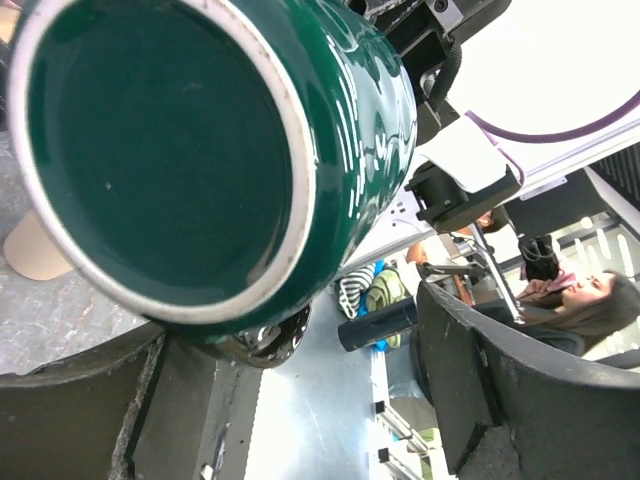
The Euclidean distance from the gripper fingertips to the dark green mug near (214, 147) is 85 mm.
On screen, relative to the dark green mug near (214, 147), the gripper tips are lower.
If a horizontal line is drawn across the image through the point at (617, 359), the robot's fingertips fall above it.
